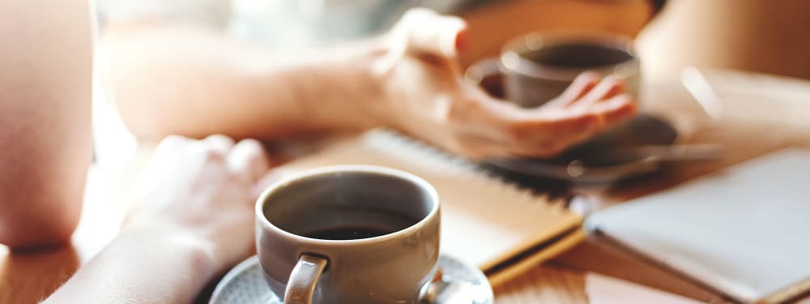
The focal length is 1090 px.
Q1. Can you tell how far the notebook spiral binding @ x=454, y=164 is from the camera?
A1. 63 centimetres

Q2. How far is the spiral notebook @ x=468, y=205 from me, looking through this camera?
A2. 57 centimetres

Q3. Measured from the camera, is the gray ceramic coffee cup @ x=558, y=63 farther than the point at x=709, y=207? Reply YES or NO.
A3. YES

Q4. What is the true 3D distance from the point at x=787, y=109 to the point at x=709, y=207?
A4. 18 centimetres

